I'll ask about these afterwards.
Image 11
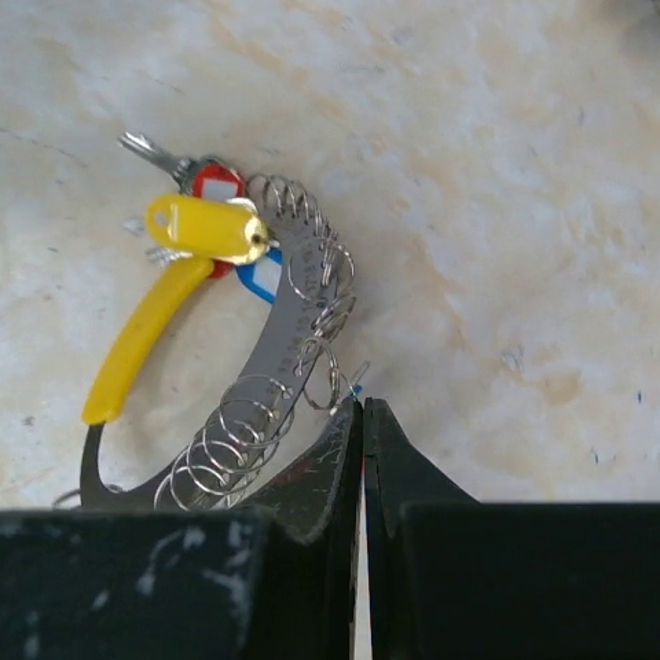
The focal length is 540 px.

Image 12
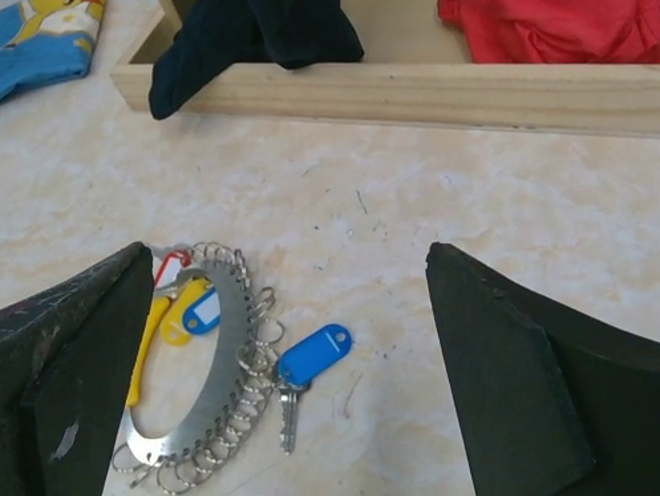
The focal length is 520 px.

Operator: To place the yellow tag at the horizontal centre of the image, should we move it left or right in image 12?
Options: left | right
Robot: right
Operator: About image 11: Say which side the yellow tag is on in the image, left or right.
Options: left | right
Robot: left
